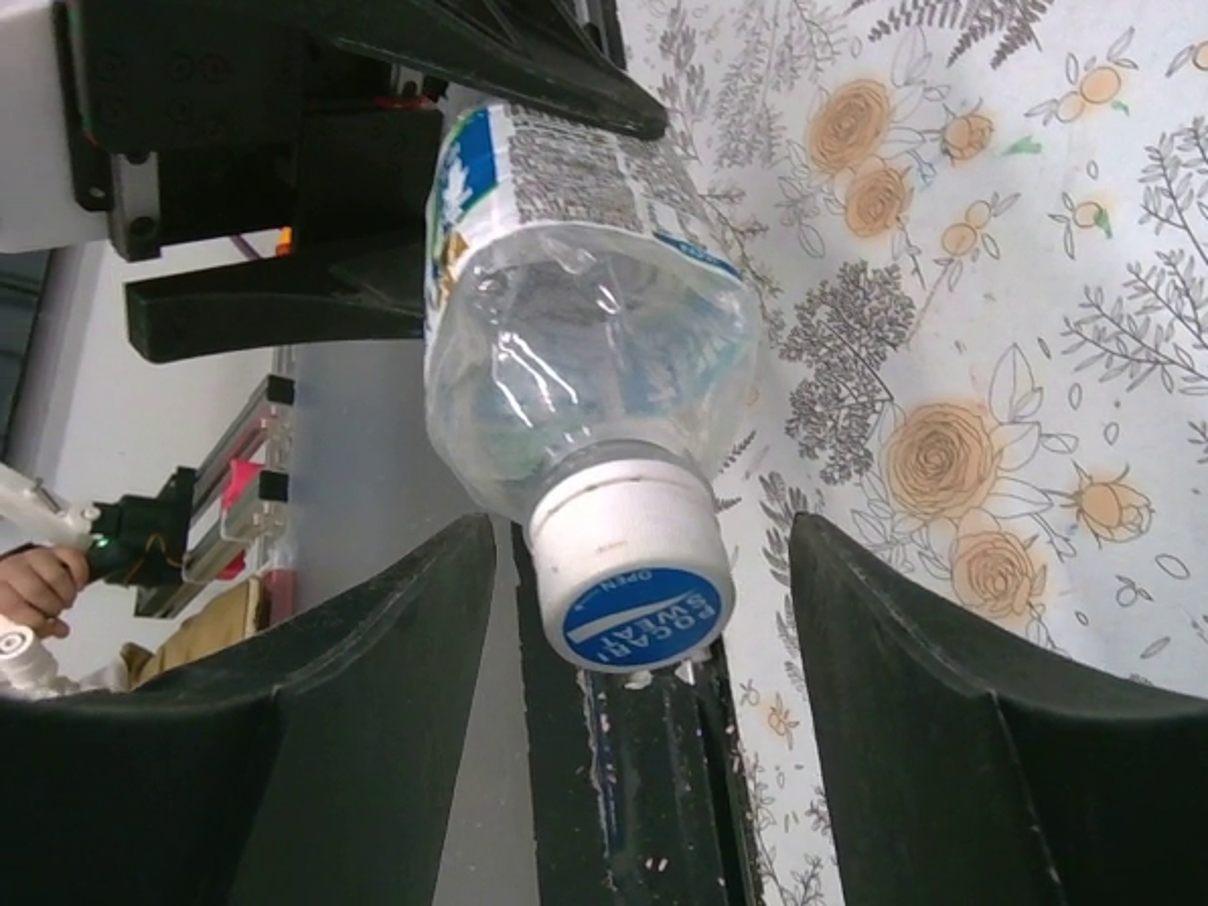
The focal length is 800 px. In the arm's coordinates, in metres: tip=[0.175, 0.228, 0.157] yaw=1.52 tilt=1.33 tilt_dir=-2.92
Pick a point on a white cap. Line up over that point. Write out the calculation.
White cap: at (629, 550)
Where the gripper would land: (641, 530)
Offset right in the image ≈ 0.025 m
Offset up in the image ≈ -0.010 m
Image right, in the arm's axes = (cos(yaw), sin(yaw)) = (cos(1.52), sin(1.52)) = (0.051, 0.999)
Image up, in the arm's axes = (-sin(yaw), cos(yaw)) = (-0.999, 0.051)
Move = offset right × image right + offset up × image up = 0.025 × (0.051, 0.999) + (-0.010) × (-0.999, 0.051) = (0.011, 0.024) m
Goal = tip + move = (0.175, 0.228) + (0.011, 0.024) = (0.186, 0.252) m
Distance to move = √(0.011² + 0.024²) = 0.026 m
Already lined up (within 0.02 m)? 0.026 ≥ 0.02, so no
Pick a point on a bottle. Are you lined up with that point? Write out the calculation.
Bottle: at (592, 359)
Where the gripper would land: (641, 530)
Offset right in the image ≈ 0.010 m, ignoring height (the point only appears left of the landing spot because of the viewpoint)
Offset up in the image ≈ 0.026 m
Image right, in the arm's axes = (cos(yaw), sin(yaw)) = (cos(1.52), sin(1.52)) = (0.051, 0.999)
Image up, in the arm's axes = (-sin(yaw), cos(yaw)) = (-0.999, 0.051)
Move = offset right × image right + offset up × image up = 0.010 × (0.051, 0.999) + 0.026 × (-0.999, 0.051) = (-0.025, 0.011) m
Goal = tip + move = (0.175, 0.228) + (-0.025, 0.011) = (0.150, 0.239) m
Distance to move = √((-0.025)² + 0.011²) = 0.027 m
Lined up (within 0.02 m)? 0.027 ≥ 0.02, so no
